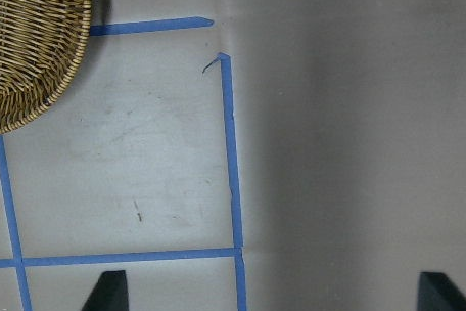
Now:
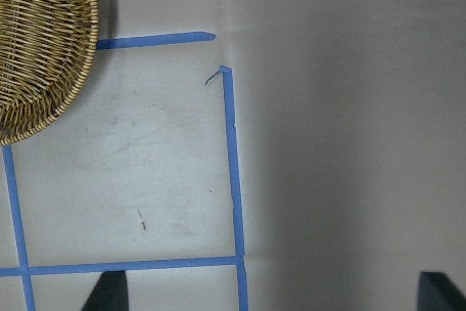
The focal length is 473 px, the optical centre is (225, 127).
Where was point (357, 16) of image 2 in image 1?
[360, 2]
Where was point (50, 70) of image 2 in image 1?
[42, 56]
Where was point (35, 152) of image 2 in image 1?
[27, 142]
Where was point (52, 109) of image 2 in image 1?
[44, 98]
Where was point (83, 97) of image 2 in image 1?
[76, 85]
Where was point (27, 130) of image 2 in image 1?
[18, 119]
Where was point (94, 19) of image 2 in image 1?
[87, 4]
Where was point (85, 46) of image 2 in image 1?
[77, 32]
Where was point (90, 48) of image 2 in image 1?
[82, 35]
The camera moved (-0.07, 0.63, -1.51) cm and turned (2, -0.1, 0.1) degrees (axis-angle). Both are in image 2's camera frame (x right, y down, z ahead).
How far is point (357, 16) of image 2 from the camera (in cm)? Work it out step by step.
Same point in image 1: (360, 2)
Lens distortion: small
Corrected for the turn = (360, 2) rotated by (-2, 0.1, -0.1) degrees = (360, 19)
Disparity in x = 360 - 357 = 3 px, too small to triangulate
Depth by eye ≈ 46.2 cm
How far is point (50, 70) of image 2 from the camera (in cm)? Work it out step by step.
Same point in image 1: (42, 56)
Lens distortion: small
Corrected for the turn = (42, 56) rotated by (-2, 0.1, -0.1) degrees = (44, 73)
Disparity in x = 44 - 50 = -6 px, too small to triangulate
Depth by eye ≈ 48.1 cm
